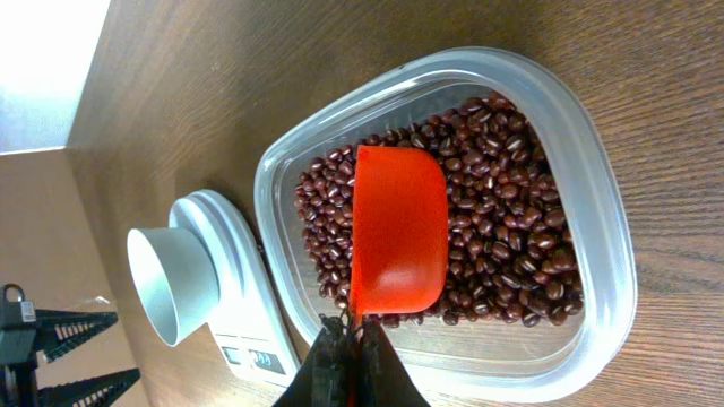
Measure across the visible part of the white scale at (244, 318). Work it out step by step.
Actual span: about 21.0 cm
Edge pixels: (195, 193), (271, 382)
Span in the image = sqrt((271 - 195)^2 + (382 - 193)^2) = 204 px
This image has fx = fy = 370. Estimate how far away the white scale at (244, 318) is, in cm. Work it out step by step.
Depth = focal length * actual span / span in the image = 370 * 21.0 / 204 = 38.1 cm
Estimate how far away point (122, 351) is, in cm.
96.5
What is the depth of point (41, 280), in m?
0.911
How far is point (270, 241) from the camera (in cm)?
19.9
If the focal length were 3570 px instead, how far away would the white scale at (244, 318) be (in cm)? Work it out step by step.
Depth = focal length * actual span / span in the image = 3570 * 21.0 / 204 = 367.5 cm
